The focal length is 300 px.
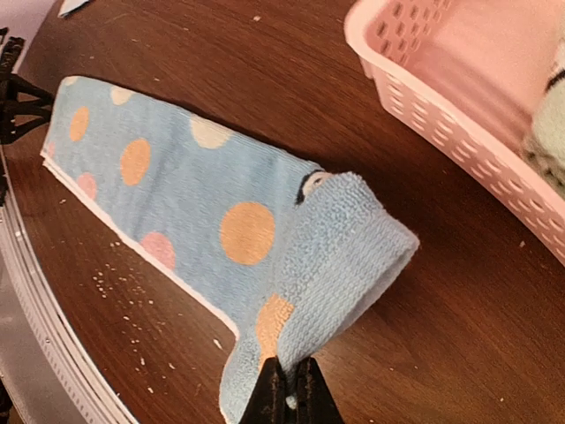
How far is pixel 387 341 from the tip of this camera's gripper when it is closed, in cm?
11.2

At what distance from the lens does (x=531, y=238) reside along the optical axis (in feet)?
0.487

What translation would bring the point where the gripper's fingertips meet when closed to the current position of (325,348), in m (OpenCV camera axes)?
(0.025, 0.041, 0.099)

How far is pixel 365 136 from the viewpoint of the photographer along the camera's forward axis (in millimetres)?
188

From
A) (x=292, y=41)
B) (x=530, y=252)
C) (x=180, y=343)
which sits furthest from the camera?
(x=180, y=343)

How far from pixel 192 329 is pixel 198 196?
0.363 feet

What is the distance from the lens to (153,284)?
24.5cm

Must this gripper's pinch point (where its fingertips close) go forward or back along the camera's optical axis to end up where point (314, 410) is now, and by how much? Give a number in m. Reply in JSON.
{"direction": "back", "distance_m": 0.031}

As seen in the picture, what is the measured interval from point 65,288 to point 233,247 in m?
0.270

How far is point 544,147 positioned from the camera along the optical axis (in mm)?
111

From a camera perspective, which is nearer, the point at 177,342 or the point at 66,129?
the point at 177,342

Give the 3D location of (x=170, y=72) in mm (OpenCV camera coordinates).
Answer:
(-110, -130, 249)

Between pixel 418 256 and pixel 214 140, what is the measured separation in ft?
0.552

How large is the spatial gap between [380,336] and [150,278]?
7.76 inches

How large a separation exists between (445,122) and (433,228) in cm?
7.9

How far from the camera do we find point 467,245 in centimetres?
16.4

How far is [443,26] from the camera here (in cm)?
16.5

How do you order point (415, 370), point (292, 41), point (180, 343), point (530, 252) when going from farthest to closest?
point (180, 343) > point (292, 41) > point (415, 370) > point (530, 252)

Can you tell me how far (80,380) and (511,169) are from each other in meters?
0.481

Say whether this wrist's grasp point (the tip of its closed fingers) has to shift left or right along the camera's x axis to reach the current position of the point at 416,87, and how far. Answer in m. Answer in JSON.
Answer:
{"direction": "right", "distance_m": 0.048}

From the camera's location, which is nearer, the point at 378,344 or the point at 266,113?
the point at 378,344

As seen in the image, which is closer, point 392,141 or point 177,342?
point 392,141

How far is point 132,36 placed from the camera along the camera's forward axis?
277mm

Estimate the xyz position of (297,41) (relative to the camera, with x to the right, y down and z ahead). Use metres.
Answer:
(0.009, -0.131, 0.207)

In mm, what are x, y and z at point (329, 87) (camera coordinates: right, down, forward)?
(30, -87, 198)

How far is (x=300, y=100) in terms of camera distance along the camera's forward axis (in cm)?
20.4

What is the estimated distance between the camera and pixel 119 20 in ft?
0.957
